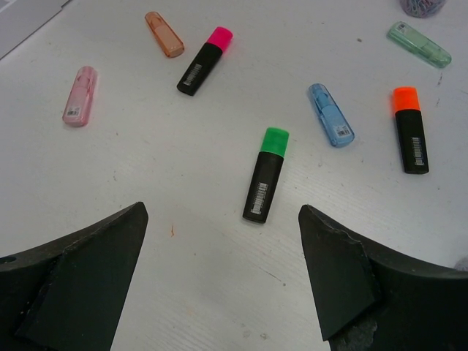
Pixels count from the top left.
How far must I push the gripper forward so the fingertips line up with the pink-capped highlighter at [77, 111]?
A. 0.11 m
B. 0.19 m
B. 0.19 m
how far from the orange-capped highlighter at [171, 44] are the gripper tips right now
A. 0.57 m
B. 2.06 m
C. 0.30 m
D. 1.08 m
C. 0.30 m
So is the pink-capped highlighter at [77, 111] left of the fingers, or right of them?
A. right
B. left
B. left
Is the blue marker at [338, 131] less than 0.1 m from where the fingers end?
A. Yes
B. No
B. No
left or right of the gripper, the green highlighter at [402, 33]?
A. right
B. left
A. right
What's the remaining forward stroke to the green highlighter at [402, 33]?
A. 0.52 m
B. 0.30 m
B. 0.30 m
